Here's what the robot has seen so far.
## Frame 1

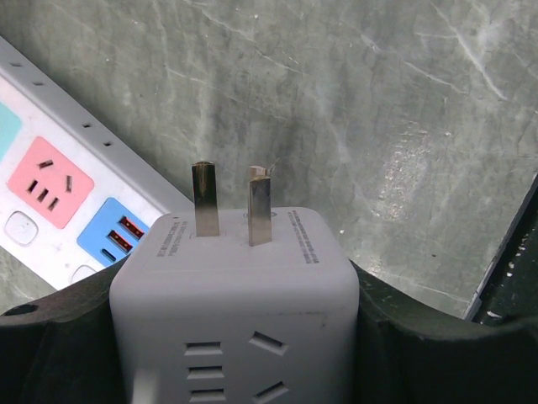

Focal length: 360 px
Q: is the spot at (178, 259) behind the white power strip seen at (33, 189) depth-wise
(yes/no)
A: no
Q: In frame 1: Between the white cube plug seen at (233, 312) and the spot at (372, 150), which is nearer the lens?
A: white cube plug seen at (233, 312)
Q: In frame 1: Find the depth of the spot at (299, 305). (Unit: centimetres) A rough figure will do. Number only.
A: 8
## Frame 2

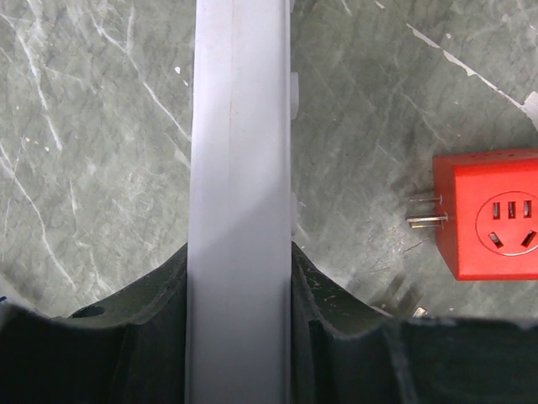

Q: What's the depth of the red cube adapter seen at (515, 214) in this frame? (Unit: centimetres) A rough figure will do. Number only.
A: 17
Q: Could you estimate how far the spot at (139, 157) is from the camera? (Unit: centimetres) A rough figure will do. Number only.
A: 25
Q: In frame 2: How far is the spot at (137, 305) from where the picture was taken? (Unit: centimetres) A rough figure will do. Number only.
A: 8
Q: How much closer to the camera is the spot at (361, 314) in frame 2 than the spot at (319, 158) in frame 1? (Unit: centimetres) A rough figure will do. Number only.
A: 11
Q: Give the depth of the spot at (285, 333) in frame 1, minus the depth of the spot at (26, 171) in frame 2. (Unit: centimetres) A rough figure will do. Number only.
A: -18
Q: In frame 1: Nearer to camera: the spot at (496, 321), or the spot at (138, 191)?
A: spot at (138, 191)
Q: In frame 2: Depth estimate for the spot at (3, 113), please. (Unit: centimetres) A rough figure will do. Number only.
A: 25
